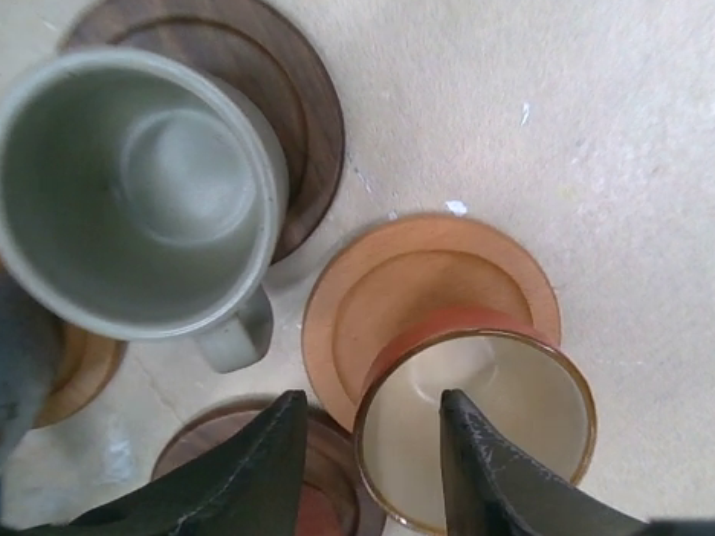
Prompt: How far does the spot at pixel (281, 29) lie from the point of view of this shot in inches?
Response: 7.1 inches.

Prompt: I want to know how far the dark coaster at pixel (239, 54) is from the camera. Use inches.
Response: 7.1 inches.

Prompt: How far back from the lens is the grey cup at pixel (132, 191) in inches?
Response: 7.5 inches.

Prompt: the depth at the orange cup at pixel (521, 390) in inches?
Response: 7.7 inches.

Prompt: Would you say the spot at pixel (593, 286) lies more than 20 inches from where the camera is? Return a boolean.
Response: False

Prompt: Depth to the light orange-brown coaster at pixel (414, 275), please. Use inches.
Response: 7.8 inches.

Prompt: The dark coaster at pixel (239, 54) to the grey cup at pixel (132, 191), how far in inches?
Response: 2.1 inches.

